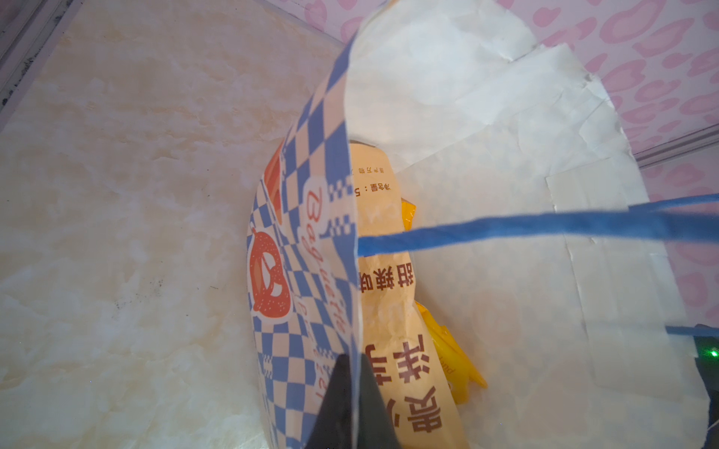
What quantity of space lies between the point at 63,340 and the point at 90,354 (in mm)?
25

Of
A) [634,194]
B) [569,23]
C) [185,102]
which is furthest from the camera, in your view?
[569,23]

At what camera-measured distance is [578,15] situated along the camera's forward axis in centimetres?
41.1

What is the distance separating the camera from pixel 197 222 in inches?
11.63

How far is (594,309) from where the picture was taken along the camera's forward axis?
0.184 meters

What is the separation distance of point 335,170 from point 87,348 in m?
0.313

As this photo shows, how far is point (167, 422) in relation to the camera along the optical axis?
0.243m

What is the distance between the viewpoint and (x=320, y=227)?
8.5 cm

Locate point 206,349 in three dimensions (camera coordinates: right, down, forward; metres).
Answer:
(-0.156, 0.126, 0.269)

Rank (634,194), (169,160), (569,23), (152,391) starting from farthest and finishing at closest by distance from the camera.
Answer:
(569,23)
(169,160)
(152,391)
(634,194)

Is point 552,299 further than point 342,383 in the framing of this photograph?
Yes

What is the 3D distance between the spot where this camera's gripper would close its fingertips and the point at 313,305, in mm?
30

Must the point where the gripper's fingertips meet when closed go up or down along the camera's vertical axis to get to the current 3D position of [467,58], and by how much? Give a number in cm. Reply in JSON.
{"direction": "up", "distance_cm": 12.5}

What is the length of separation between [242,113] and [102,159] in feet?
0.533

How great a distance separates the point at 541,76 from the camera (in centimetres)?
13.8

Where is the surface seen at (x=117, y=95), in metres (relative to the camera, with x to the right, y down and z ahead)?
(-0.274, -0.142, 0.294)

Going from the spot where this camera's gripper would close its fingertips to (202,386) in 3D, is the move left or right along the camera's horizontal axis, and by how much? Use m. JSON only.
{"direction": "left", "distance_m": 0.154}

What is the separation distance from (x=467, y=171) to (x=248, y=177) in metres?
0.264

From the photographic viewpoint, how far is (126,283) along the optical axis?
255 mm

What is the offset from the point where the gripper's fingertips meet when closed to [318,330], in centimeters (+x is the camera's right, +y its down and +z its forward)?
(-1.4, -0.6, 1.9)

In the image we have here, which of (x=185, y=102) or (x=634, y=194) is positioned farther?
(x=185, y=102)

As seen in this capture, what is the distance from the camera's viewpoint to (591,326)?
18.5cm

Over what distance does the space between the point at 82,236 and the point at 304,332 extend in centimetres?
26.9

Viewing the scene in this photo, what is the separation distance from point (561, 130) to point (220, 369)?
1.171 feet

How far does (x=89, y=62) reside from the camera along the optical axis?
29.0 centimetres

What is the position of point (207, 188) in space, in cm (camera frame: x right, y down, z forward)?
(-17.7, -4.1, 30.9)

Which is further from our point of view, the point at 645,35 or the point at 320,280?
the point at 645,35
